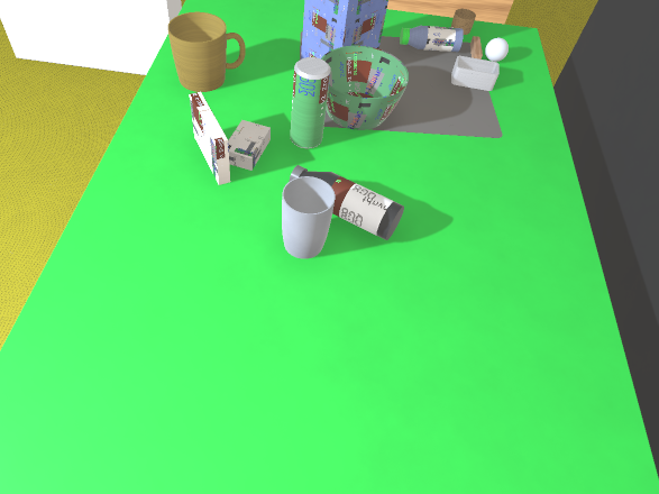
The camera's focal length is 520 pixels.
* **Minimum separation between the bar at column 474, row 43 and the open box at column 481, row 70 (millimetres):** 44
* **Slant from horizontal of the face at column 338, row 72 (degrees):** 73
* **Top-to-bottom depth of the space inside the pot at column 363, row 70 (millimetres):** 75
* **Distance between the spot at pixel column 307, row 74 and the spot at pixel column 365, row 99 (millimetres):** 115
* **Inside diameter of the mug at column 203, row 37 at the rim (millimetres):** 92
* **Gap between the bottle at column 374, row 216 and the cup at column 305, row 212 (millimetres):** 27
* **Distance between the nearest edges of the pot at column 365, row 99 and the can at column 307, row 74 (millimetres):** 21
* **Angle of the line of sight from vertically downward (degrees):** 39
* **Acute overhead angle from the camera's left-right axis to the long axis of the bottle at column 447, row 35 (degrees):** 1
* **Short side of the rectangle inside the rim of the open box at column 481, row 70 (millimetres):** 37
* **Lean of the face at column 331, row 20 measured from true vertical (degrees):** 0
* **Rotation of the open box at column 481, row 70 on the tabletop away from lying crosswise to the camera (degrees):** 10
